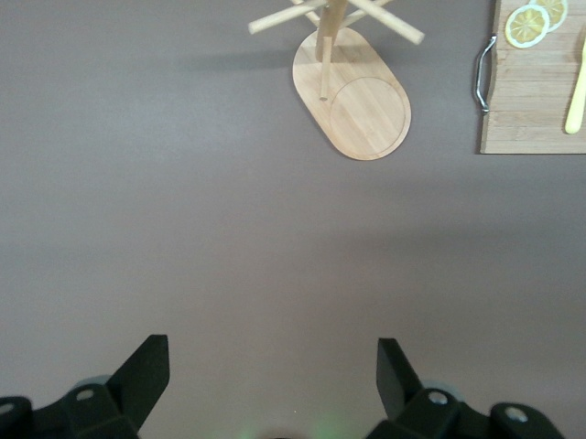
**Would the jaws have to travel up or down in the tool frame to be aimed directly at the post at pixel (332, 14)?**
Up

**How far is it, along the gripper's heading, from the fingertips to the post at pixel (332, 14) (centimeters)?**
About 20.4 cm

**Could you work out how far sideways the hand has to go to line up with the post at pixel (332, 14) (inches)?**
Right by 1.8 in

